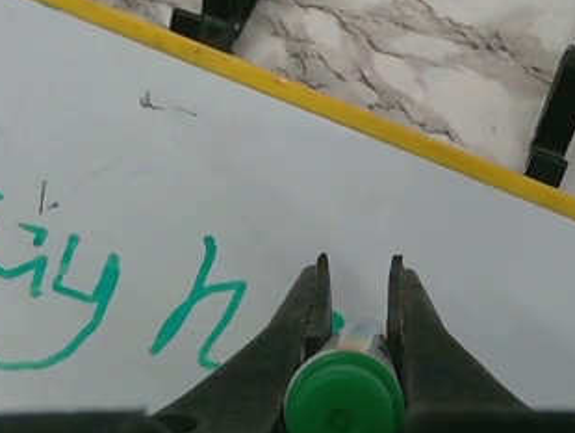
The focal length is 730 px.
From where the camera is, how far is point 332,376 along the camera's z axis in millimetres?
72

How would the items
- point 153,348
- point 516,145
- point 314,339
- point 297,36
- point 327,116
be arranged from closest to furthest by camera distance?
point 314,339 → point 327,116 → point 153,348 → point 516,145 → point 297,36

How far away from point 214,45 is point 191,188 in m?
0.12

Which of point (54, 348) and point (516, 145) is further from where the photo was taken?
point (516, 145)

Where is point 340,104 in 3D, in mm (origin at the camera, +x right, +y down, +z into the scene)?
(14, -29, 188)

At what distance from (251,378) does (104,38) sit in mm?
130

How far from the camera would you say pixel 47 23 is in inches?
7.90

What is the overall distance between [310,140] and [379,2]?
14.3 centimetres

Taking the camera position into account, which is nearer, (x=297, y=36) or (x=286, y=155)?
(x=286, y=155)

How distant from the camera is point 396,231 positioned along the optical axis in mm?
191

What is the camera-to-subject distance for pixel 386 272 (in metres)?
0.19

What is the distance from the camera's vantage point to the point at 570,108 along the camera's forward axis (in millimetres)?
249

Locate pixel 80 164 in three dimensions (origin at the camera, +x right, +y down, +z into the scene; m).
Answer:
(-0.055, -0.014, 0.206)

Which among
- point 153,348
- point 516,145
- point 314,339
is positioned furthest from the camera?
point 516,145

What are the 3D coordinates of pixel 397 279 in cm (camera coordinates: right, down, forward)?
(2.1, 1.2, 13.6)

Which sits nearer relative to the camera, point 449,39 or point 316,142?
point 316,142

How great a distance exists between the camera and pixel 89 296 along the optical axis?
211 millimetres

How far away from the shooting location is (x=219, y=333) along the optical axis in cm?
20.5

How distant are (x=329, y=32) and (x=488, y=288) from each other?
16.0cm

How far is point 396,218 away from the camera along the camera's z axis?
0.19m

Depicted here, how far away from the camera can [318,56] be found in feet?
1.01

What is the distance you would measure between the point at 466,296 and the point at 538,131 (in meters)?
0.10
